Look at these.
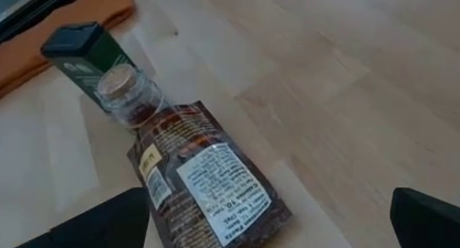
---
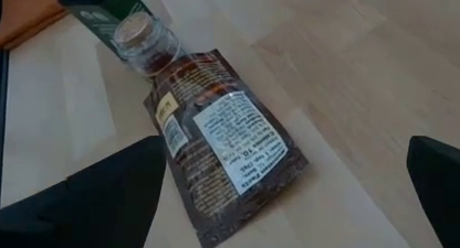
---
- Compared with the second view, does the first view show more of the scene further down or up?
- Up
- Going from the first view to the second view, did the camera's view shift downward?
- Yes
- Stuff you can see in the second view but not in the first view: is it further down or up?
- Down
